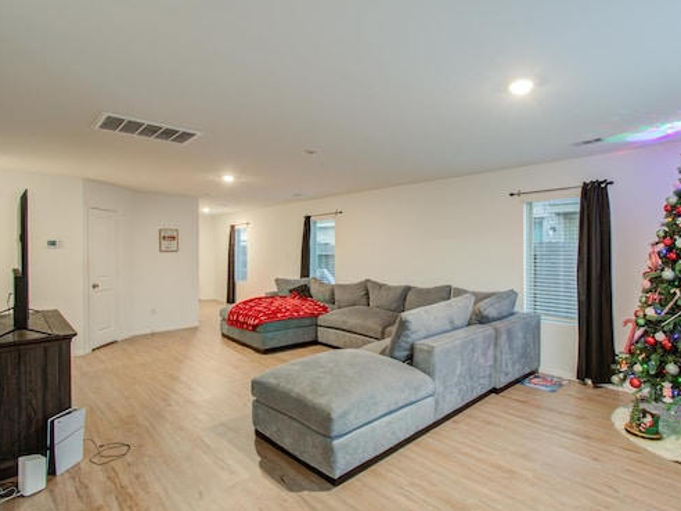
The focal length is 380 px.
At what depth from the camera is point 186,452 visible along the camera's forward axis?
2.91m

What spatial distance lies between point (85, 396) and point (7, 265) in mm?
2260

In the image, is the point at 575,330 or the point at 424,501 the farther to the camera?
the point at 575,330

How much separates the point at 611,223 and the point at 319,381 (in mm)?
3371

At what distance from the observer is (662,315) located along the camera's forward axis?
2714mm

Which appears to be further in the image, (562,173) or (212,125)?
(562,173)

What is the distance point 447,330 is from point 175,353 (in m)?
4.03

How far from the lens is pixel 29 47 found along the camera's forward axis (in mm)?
2093

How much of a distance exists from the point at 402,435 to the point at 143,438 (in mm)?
2011

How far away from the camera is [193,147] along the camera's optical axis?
3.93 metres

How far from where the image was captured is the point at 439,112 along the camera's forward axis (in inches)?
109

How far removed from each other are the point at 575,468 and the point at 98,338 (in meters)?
6.32

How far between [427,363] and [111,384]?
11.5ft

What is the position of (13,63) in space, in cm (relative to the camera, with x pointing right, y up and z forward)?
(-175, 104, 227)

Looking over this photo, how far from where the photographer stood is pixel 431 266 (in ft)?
18.4

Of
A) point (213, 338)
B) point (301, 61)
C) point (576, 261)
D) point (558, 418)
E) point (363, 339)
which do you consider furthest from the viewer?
point (213, 338)

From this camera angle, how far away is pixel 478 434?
296 cm

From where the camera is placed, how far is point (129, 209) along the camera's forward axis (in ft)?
22.5

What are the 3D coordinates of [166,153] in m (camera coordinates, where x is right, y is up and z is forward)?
(-1.76, 1.06, 4.17)

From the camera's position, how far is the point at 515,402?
3.54m

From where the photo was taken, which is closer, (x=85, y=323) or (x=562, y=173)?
(x=562, y=173)

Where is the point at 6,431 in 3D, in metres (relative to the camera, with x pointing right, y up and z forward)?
(-2.11, -1.12, 2.70)

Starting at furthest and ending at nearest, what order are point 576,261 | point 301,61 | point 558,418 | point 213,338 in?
point 213,338
point 576,261
point 558,418
point 301,61
